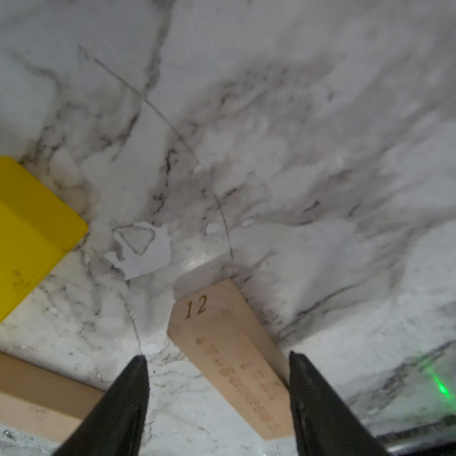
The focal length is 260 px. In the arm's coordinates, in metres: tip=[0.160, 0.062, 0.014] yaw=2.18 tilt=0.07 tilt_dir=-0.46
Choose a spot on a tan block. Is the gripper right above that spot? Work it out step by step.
Tan block: pixel (234, 367)
Spot straight below the gripper: (215, 341)
Gap right in the picture ≈ 0.007 m
Gap up in the picture ≈ 0.007 m (measured parallel to the ground, though from here the point appears below the landing spot)
Picture right, in the arm's axes = (cos(yaw), sin(yaw)) = (cos(2.18), sin(2.18)) = (-0.572, 0.820)
Picture up, in the arm's axes = (-sin(yaw), cos(yaw)) = (-0.820, -0.572)
Move = gap right × picture right + gap up × picture up = 0.007 × (-0.572, 0.820) + 0.007 × (-0.820, -0.572) = (-0.010, 0.002) m
New position = tip + move = (0.160, 0.062) + (-0.010, 0.002) = (0.150, 0.064) m
Length of the move = √((-0.010)² + 0.002²) = 0.010 m
Lined up (within 0.02 m)? 0.010 < 0.02, so yes
